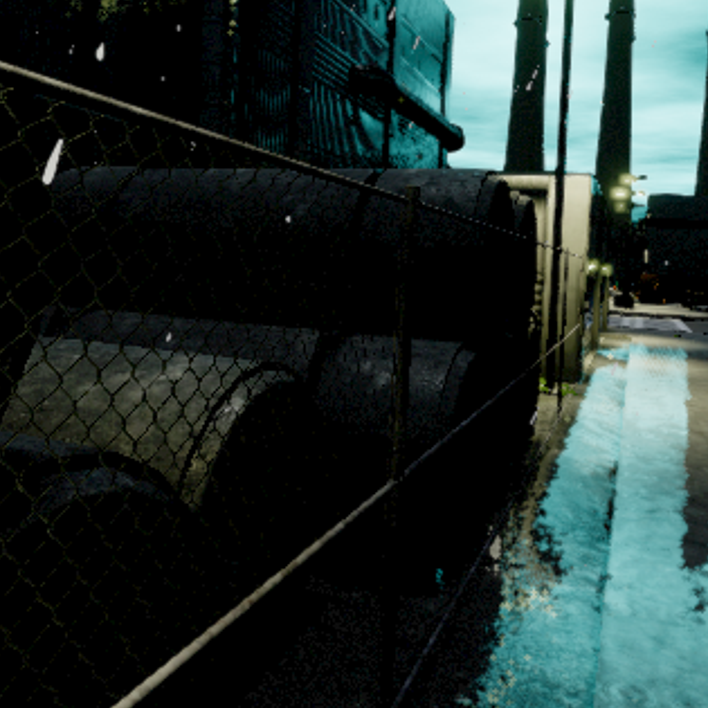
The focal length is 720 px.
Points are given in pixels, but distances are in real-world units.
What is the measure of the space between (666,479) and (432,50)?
2738cm

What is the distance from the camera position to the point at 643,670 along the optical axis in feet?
16.2

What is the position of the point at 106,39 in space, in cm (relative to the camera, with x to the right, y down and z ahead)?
(-447, -575, 1237)

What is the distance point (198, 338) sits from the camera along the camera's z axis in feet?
23.8

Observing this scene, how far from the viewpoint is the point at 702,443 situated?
11348mm

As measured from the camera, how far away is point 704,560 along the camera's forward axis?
679 cm

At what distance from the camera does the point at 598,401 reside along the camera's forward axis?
15.6 m

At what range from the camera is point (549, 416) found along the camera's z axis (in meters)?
13.5

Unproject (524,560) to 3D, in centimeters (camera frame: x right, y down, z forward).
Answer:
(158, 183, 696)

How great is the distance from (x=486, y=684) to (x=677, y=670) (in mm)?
1239

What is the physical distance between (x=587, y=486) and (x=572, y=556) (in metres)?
2.56

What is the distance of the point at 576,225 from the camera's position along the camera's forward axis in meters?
17.1

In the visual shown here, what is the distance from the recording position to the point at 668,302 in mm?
72397

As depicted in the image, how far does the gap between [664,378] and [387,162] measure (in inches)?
530

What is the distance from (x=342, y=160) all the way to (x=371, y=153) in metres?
2.82

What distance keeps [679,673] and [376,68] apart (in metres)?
21.9

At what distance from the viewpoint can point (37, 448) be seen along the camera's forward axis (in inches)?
103

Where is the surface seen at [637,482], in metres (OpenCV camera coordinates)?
(3.49, 1.49, 9.13)
